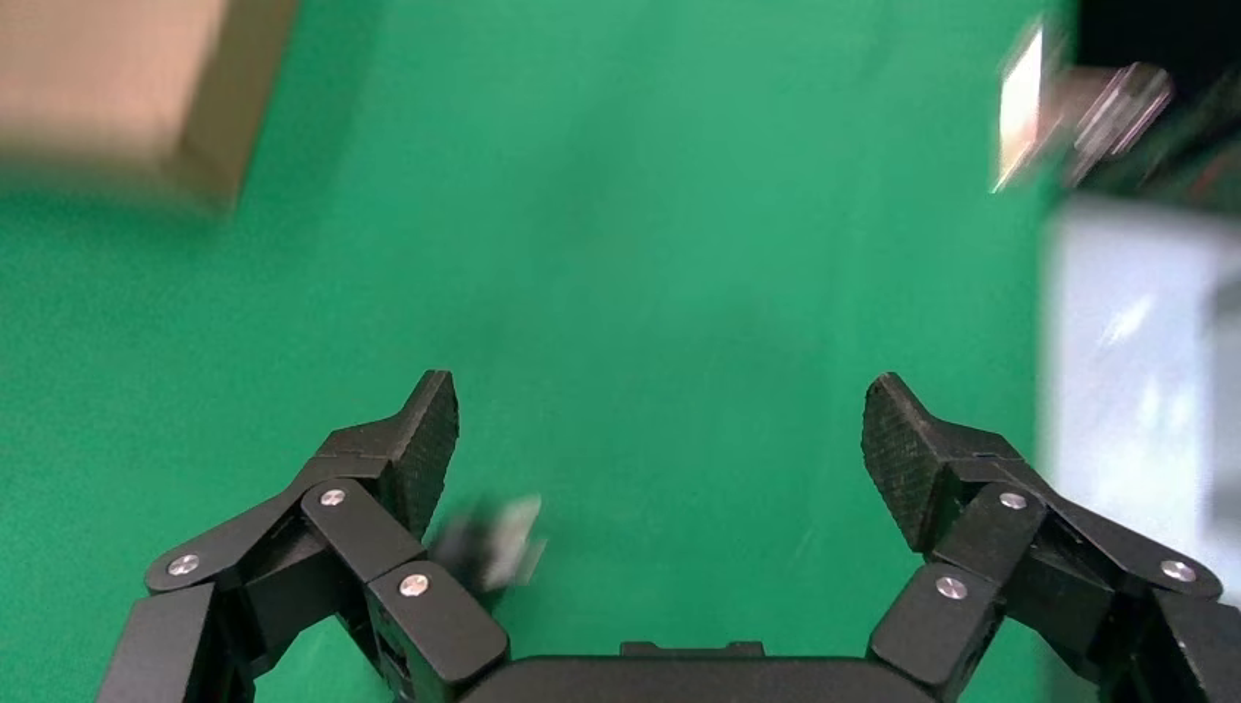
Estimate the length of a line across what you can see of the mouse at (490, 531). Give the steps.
Real span ≈ 3.8 cm
Edge pixels: (466, 509), (534, 570)
Span in the image = √((534 − 466)² + (570 − 509)²) = 91 px
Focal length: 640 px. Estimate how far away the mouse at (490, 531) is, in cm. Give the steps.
Depth = focal length × real span / span in the image = 640 × 3.8 / 91 = 26.7 cm
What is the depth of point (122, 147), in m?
0.252
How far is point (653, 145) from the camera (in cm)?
29.6
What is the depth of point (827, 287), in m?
0.290
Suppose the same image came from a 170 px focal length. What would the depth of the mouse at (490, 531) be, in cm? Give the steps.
Depth = focal length × real span / span in the image = 170 × 3.8 / 91 = 7.1 cm
